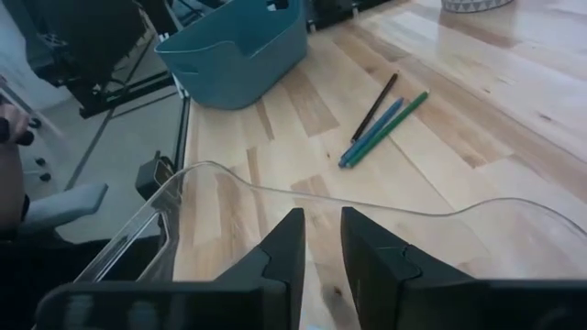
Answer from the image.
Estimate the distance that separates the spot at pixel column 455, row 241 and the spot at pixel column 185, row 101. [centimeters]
Around 55.8cm.
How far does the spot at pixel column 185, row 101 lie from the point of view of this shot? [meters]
Approximately 0.622m.
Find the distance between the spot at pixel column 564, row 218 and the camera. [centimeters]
Around 23.4cm.
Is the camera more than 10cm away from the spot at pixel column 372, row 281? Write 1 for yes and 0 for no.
0
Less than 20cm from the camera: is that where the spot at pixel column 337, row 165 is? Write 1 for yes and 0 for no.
0
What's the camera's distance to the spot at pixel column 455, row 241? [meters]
0.246m or so.
